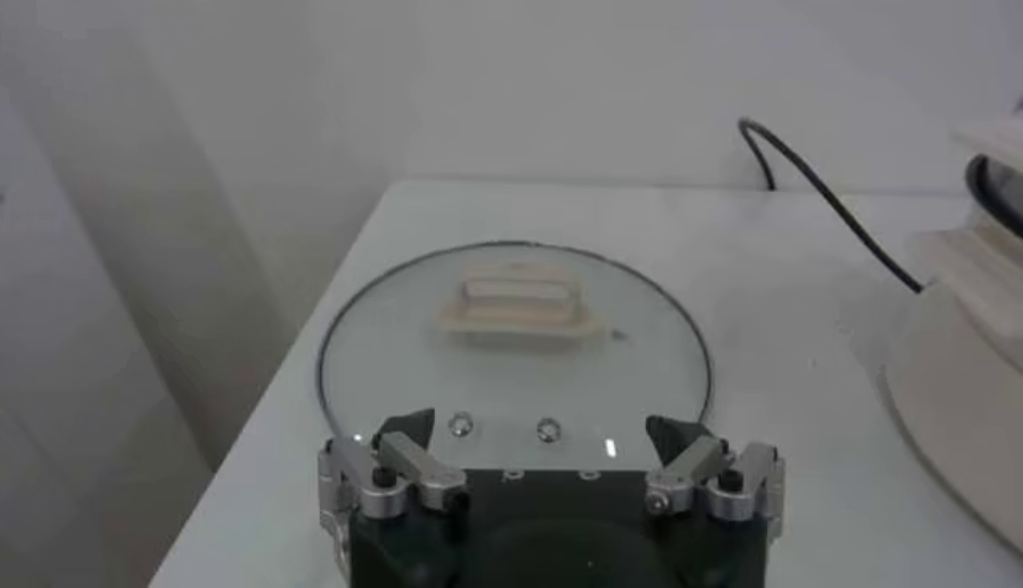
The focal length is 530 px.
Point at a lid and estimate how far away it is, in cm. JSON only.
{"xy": [517, 336], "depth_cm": 38.7}
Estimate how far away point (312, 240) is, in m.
0.667
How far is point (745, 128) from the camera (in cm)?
54.7
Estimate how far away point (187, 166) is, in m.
0.613
